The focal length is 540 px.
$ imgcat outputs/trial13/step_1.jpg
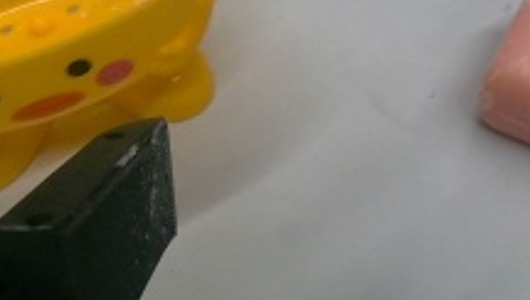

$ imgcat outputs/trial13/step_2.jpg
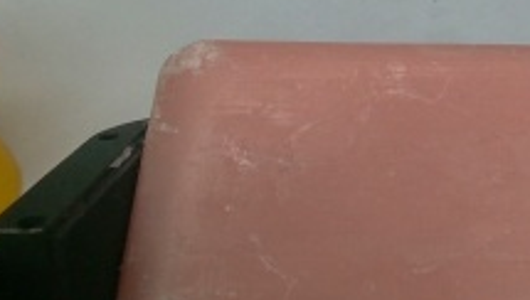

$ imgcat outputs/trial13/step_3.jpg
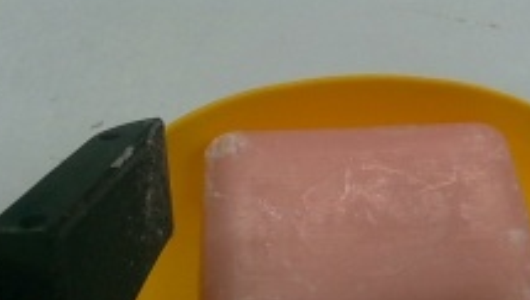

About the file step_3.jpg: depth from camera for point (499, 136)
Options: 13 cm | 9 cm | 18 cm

13 cm

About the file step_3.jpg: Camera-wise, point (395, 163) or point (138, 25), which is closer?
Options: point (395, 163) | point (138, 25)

point (395, 163)

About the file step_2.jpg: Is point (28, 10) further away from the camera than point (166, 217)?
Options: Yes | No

Yes

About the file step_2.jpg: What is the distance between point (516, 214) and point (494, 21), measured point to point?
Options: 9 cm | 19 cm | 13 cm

13 cm

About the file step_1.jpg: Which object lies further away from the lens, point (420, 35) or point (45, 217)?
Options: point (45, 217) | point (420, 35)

point (420, 35)

